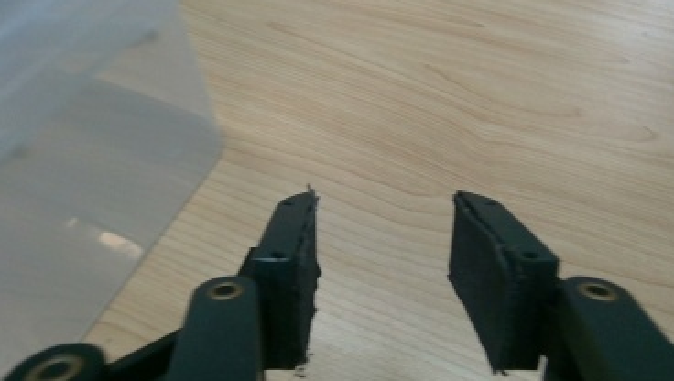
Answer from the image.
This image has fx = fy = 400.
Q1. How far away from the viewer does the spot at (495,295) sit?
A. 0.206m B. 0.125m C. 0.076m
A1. C

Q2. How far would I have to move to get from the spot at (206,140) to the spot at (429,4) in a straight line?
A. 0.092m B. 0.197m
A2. B

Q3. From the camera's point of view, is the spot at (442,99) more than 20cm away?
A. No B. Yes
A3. B

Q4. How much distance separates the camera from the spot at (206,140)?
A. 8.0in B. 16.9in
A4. A

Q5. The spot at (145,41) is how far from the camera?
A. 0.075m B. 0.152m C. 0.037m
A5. B

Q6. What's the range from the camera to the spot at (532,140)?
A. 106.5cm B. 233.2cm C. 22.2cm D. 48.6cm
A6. C

